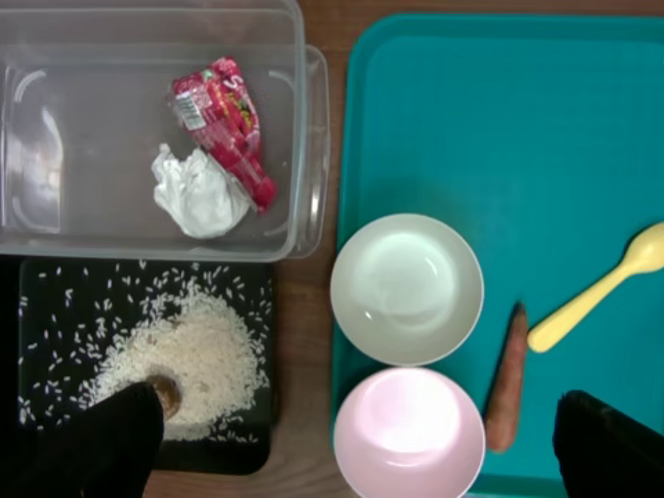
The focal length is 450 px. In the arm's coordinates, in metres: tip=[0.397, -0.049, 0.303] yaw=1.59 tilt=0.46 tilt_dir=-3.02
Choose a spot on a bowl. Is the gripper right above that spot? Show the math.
Bowl: at (406, 278)
Going straight down, the gripper lands at: (375, 290)
Error right in the picture ≈ 0.026 m
Error up in the picture ≈ 0.009 m
Picture right, in the arm's axes = (cos(yaw), sin(yaw)) = (cos(1.59), sin(1.59)) = (-0.019, 1.000)
Picture up, in the arm's axes = (-sin(yaw), cos(yaw)) = (-1.000, -0.019)
Move = error right * picture right + error up * picture up = 0.026 * (-0.019, 1.000) + 0.009 * (-1.000, -0.019) = (-0.009, 0.026) m
Goal = tip + move = (0.397, -0.049) + (-0.009, 0.026) = (0.388, -0.023) m
Length of the move = sqrt((-0.009)^2 + 0.026^2) = 0.028 m
Lined up (within 0.02 m)? 0.028 >= 0.02, so no
